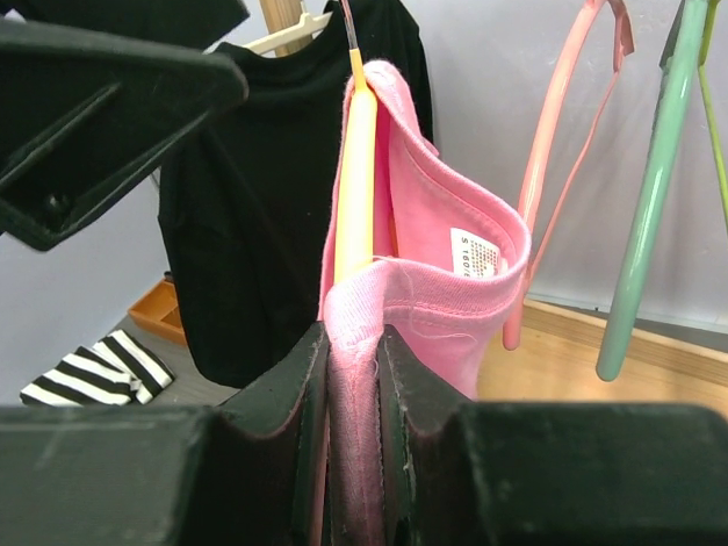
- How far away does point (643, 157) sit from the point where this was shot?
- 59.2 centimetres.
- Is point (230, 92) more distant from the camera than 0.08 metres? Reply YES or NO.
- YES.
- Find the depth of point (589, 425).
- 3.3 centimetres.
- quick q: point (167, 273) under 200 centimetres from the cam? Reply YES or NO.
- YES.
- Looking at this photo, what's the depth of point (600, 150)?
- 60.8 centimetres.
